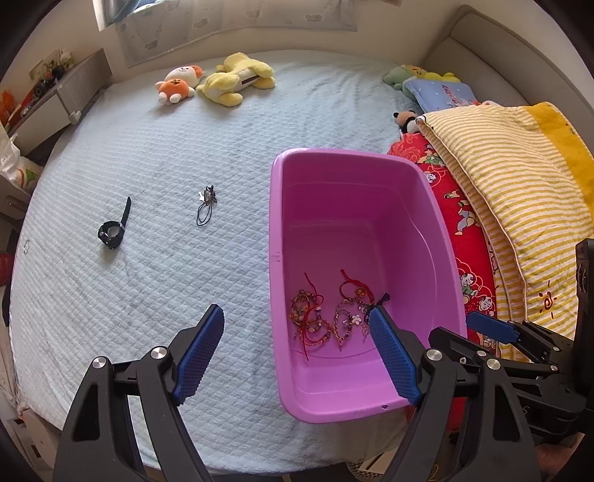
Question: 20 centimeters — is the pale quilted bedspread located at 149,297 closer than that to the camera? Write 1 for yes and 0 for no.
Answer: 0

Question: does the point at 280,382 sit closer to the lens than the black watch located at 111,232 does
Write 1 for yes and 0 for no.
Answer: 1

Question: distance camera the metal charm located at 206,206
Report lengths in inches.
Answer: Estimated at 18 inches.

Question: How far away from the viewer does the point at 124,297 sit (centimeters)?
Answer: Looks like 37 centimeters.

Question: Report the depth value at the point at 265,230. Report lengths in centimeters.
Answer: Depth: 46 centimeters.

